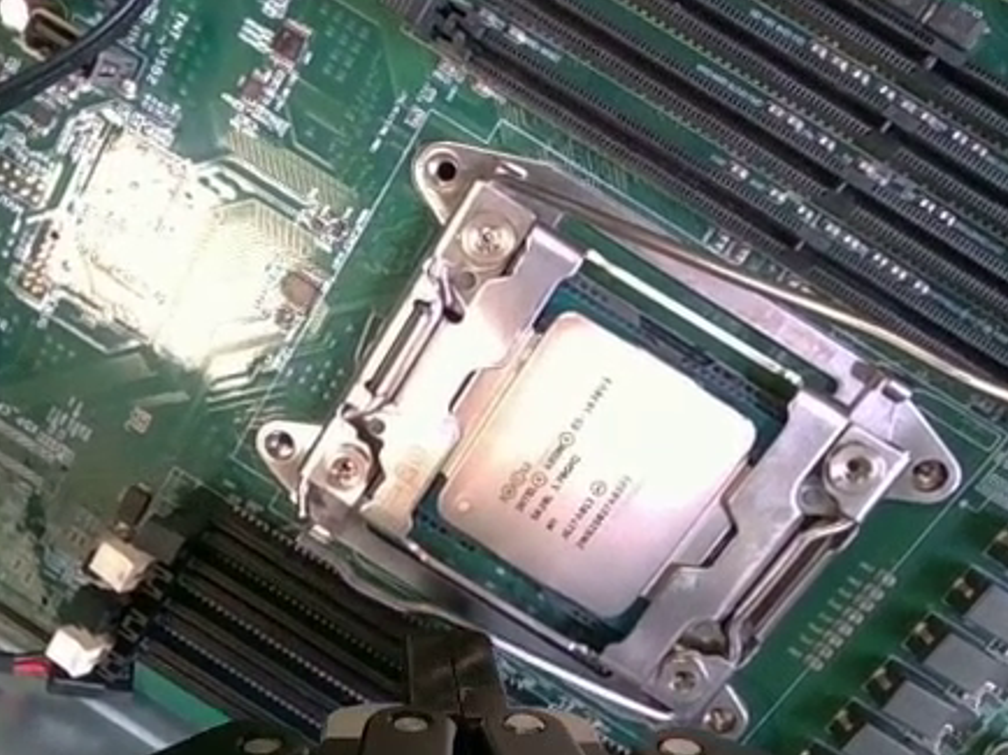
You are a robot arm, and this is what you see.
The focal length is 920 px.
Query: Not the length, the width: how wide is the cpu seen at [609, 468] in cm? Roughly is fine. Leave out the unit.
Result: 4
Query: How far is it from the cpu seen at [609, 468] over to the motherboard socket seen at [491, 270] in cm? Roughly is fine. Leave out the unit.
Result: 4
Query: the depth at the cpu seen at [609, 468] in cm? Roughly is fine. Leave out the unit.
Result: 15
